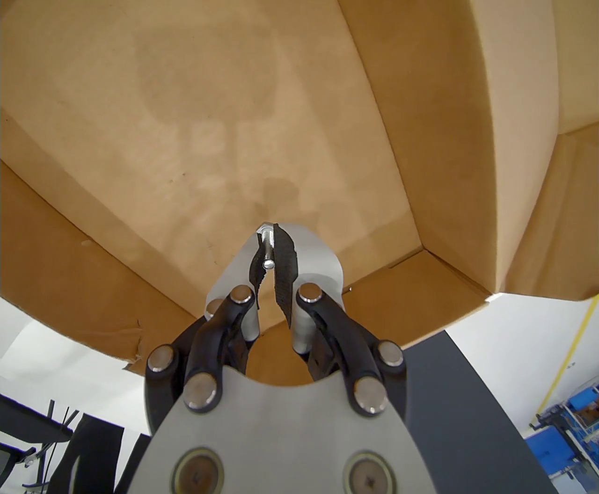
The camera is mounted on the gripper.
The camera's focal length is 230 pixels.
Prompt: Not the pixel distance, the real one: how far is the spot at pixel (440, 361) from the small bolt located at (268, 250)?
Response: That's roughly 0.883 m.

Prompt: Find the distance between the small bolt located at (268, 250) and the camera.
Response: Maybe 0.127 m.

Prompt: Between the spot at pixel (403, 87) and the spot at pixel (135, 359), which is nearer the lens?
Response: The spot at pixel (403, 87), it seems.

